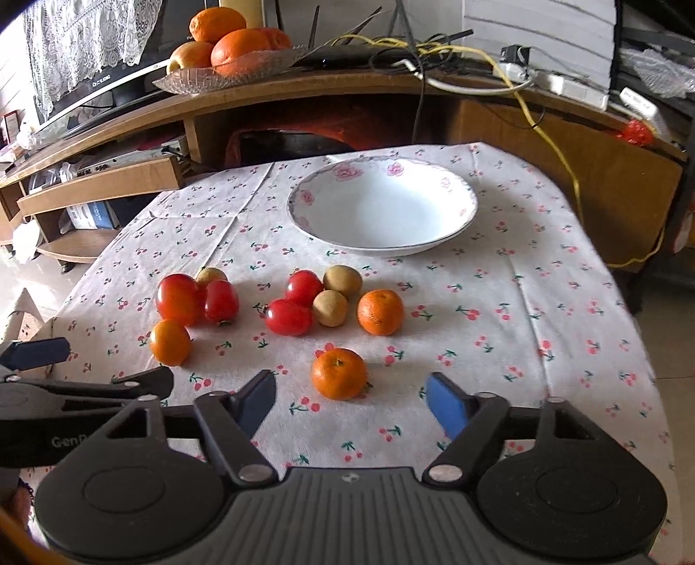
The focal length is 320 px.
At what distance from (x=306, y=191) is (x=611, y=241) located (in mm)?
513

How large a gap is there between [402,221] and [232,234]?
18.0cm

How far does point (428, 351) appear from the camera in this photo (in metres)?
0.214

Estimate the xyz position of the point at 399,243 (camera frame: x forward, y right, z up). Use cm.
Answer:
(28.6, 4.5, 5.3)

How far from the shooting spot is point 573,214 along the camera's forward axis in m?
0.303

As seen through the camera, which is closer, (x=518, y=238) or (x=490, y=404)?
(x=490, y=404)

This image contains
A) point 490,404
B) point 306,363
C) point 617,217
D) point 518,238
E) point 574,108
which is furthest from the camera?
point 617,217

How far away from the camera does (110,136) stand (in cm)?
36.8

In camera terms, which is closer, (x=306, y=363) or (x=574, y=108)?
(x=306, y=363)

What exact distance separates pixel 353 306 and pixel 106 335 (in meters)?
0.231

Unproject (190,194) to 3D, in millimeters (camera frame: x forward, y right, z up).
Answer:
(414, -233, 156)

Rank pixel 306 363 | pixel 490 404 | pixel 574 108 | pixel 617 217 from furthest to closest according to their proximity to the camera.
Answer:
pixel 617 217 → pixel 574 108 → pixel 306 363 → pixel 490 404

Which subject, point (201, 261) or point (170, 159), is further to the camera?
point (170, 159)

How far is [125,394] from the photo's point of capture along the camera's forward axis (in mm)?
117

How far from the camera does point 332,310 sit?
0.732 ft

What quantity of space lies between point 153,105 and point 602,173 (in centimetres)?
78.6

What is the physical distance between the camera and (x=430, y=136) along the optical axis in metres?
0.536

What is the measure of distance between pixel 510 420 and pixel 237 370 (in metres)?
0.183

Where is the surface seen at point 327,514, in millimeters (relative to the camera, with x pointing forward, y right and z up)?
(46, -4, -36)

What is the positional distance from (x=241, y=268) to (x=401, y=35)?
572 mm

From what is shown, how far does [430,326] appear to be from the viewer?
0.746 ft

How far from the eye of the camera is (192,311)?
22.7 cm

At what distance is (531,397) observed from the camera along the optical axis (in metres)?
0.179
